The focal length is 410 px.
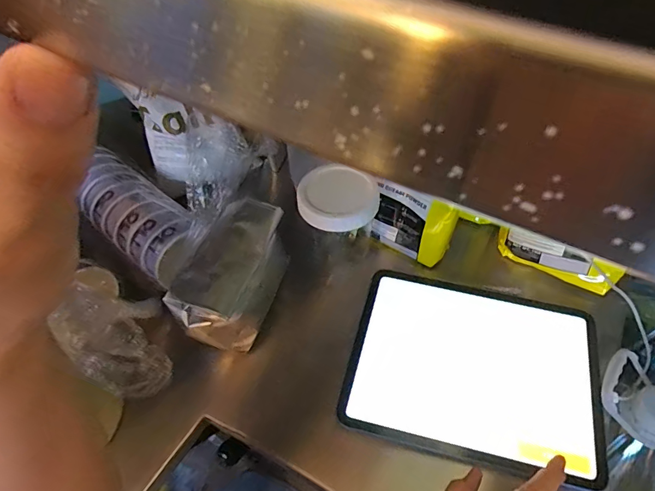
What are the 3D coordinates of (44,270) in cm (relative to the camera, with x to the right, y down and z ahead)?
(-8.6, 0.8, 13.7)

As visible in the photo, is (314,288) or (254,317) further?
(314,288)

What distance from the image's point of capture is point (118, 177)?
1.683 feet

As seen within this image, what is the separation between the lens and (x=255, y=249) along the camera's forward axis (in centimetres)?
42.8

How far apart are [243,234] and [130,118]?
0.353 m

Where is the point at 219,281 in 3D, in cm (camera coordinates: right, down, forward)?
(-10.2, 3.5, 40.9)

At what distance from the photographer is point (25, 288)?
0.447ft

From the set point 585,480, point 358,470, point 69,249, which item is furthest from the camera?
point 358,470

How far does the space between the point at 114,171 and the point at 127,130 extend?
190 millimetres

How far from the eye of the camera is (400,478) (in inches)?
22.10

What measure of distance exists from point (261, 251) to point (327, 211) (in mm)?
78

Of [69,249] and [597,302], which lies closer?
[69,249]

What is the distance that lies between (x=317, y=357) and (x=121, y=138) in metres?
0.445

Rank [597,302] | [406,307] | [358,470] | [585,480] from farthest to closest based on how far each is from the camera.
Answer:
[406,307] > [358,470] > [597,302] > [585,480]

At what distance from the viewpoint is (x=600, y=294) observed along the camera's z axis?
450mm

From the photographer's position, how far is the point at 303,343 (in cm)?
54.6

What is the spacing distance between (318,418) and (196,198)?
1.079 feet

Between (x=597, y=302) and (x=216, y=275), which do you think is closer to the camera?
(x=216, y=275)

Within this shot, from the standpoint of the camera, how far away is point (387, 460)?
56.6 centimetres

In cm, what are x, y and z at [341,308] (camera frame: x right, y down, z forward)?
(2.0, 8.6, 56.0)

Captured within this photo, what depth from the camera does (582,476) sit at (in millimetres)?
342

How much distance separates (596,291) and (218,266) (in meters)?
0.420

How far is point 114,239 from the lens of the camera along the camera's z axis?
48.4 centimetres
